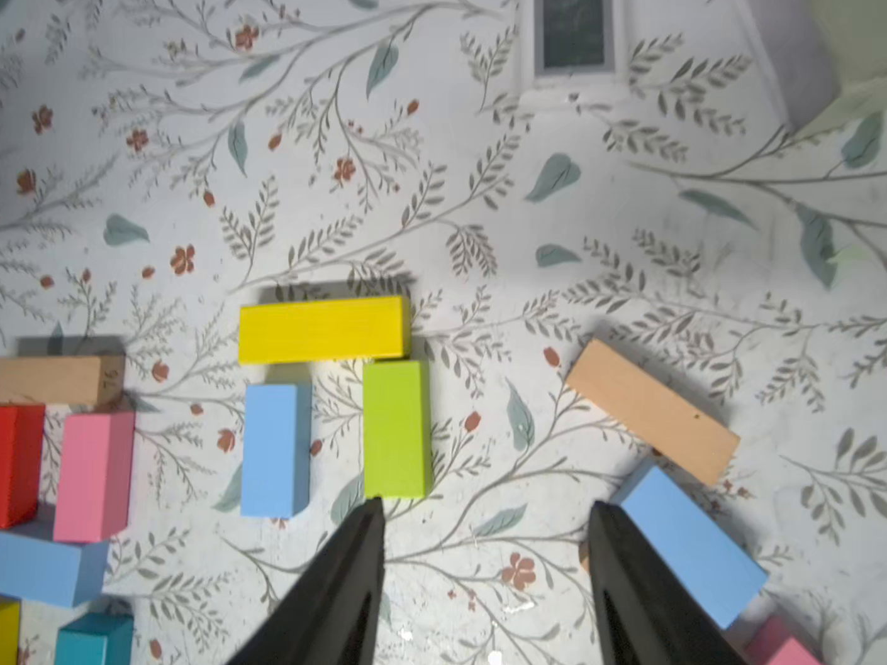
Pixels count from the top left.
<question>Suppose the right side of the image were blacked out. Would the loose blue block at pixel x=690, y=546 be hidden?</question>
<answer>yes</answer>
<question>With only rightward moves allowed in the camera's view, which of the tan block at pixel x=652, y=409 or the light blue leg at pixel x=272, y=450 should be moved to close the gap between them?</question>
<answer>the light blue leg</answer>
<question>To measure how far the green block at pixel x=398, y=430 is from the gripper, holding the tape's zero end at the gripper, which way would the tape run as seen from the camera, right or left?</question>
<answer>left</answer>
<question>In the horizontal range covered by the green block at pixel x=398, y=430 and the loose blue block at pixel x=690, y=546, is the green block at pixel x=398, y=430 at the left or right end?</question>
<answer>left</answer>
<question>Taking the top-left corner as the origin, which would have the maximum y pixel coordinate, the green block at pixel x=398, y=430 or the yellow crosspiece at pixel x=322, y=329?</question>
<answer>the green block</answer>
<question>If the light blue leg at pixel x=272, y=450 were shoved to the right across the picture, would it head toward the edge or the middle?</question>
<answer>the middle</answer>
